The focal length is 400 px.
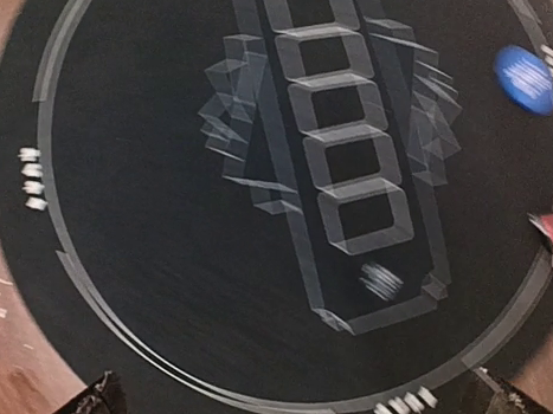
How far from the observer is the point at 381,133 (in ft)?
0.804

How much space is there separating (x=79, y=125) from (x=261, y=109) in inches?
4.54

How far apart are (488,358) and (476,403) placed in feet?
0.648

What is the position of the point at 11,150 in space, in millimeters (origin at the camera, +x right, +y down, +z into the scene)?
(-176, -35, 224)

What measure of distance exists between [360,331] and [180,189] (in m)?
0.140

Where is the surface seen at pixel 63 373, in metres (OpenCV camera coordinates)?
(-0.141, 0.111, 0.225)

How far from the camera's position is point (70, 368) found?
226mm

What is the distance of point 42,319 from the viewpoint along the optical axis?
8.77 inches

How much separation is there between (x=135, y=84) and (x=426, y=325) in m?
0.242

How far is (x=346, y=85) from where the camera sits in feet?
0.801

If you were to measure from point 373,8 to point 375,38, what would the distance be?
2.4cm

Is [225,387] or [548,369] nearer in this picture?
[225,387]

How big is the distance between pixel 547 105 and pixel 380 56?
0.142 m

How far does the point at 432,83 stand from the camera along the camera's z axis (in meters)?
0.249

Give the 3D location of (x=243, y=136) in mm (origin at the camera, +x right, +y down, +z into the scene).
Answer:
(-20, -42, 238)

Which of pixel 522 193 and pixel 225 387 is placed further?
pixel 522 193

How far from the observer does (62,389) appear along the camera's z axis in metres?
0.225

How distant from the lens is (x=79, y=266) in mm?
227

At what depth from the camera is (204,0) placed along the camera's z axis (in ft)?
0.782

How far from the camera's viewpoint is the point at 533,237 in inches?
9.94
